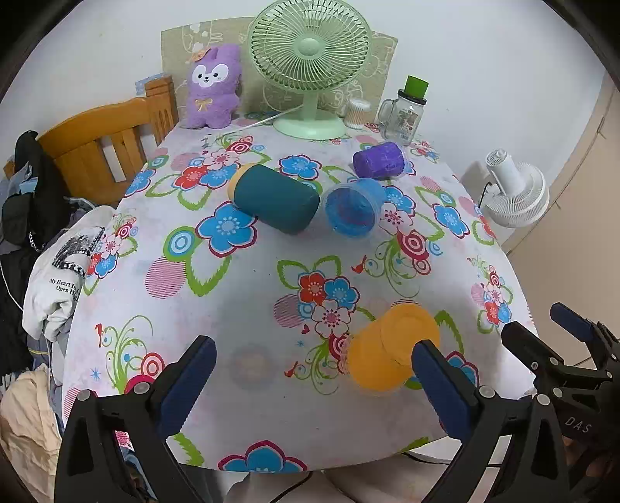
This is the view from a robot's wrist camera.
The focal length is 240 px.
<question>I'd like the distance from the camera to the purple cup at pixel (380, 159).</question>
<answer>35.8 cm</answer>
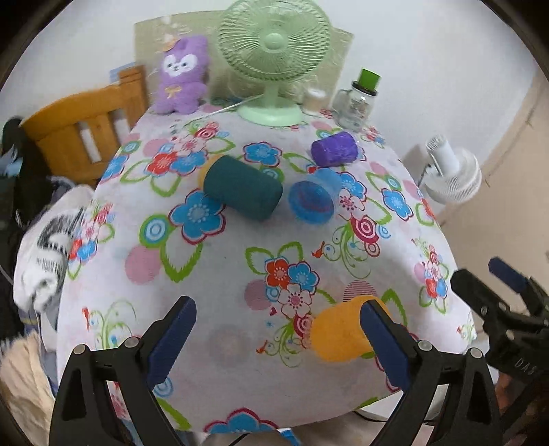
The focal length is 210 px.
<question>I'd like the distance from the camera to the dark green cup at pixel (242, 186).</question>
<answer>26.3 cm</answer>
